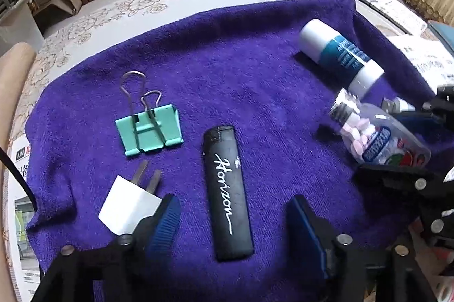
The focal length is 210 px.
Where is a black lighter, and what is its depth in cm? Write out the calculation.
Position in the image: (228, 194)
Edge pixels: (207, 196), (244, 190)
Size in pixels = √((244 − 207)² + (196 − 190)²) = 37 px
Real size ≈ 2.1 cm
Distance = focal length × real size / size in pixels = 210 × 2.1 / 37 = 11.9 cm
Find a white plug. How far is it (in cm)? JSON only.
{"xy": [128, 208], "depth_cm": 9.5}
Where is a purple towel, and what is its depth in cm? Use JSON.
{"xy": [238, 84], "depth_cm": 15.9}
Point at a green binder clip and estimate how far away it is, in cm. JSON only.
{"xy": [149, 132], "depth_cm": 12.9}
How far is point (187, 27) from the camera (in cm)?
15.5
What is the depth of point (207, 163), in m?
0.12
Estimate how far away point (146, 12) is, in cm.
22.8
